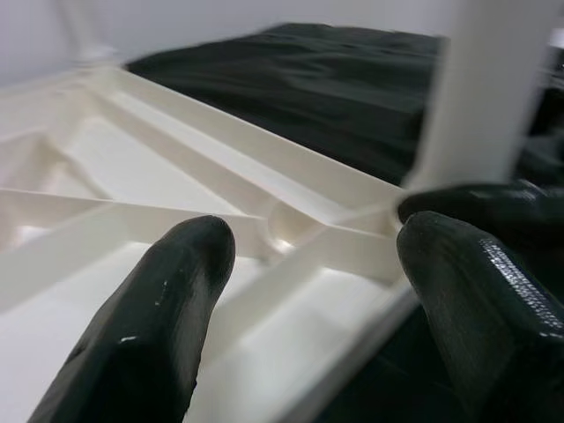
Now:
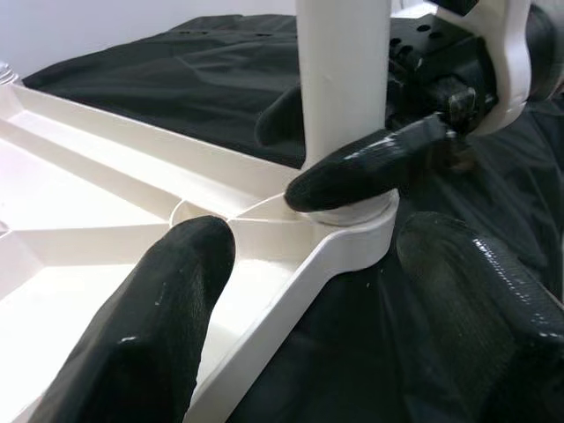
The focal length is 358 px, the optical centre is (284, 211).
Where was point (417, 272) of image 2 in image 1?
on the gripper
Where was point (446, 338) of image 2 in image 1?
on the gripper
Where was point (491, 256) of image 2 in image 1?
on the gripper
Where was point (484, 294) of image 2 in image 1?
on the gripper
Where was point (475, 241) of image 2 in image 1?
on the gripper
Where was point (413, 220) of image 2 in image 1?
on the gripper
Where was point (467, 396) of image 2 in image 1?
on the gripper
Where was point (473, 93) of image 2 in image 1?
out of view
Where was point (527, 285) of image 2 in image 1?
on the gripper
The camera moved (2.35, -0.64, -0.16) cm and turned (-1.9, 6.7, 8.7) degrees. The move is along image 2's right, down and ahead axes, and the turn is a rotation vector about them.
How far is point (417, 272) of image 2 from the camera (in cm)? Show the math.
In image 1: it moves with the camera, so can't triangulate
Depth ≈ 9.0 cm
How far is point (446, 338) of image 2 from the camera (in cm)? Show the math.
In image 1: it moves with the camera, so can't triangulate
Depth ≈ 7.4 cm
